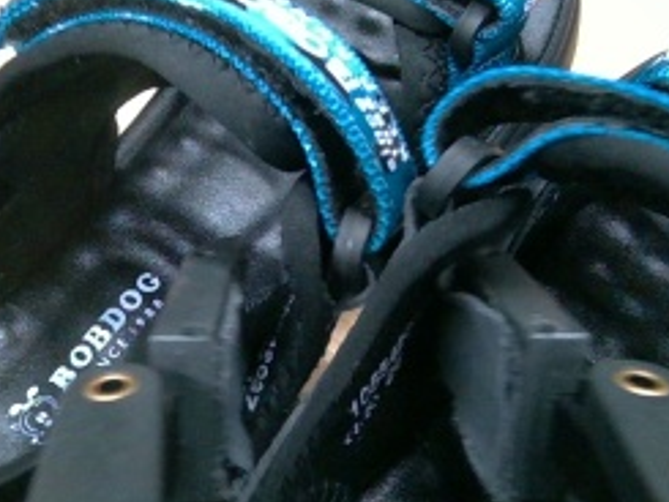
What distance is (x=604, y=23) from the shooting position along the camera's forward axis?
17.8cm

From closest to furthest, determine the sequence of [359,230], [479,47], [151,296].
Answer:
[359,230] → [479,47] → [151,296]

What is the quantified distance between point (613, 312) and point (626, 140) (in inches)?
1.85

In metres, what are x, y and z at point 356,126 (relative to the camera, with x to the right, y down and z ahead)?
(0.003, -0.019, 0.091)

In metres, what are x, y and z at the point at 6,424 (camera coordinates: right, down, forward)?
(-0.073, 0.038, 0.127)

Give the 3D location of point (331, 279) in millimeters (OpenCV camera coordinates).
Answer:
(-1, 4, 87)

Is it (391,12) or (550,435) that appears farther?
(391,12)

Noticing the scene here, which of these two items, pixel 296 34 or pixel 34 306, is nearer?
pixel 296 34

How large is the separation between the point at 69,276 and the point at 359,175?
0.272ft

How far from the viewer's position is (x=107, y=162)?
13.9 centimetres

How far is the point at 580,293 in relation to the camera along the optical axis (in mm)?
111

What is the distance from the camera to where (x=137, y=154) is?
0.147 meters

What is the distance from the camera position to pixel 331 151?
97 mm

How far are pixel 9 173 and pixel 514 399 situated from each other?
0.308 feet

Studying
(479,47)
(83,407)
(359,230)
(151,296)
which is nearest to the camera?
(83,407)

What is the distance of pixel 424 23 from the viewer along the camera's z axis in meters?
0.110

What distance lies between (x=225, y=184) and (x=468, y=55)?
65mm

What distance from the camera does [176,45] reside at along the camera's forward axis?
0.301 ft

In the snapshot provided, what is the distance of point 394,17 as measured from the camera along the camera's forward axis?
112mm

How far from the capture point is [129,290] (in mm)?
135

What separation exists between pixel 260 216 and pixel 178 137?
3.1 centimetres

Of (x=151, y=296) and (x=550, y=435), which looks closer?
(x=550, y=435)
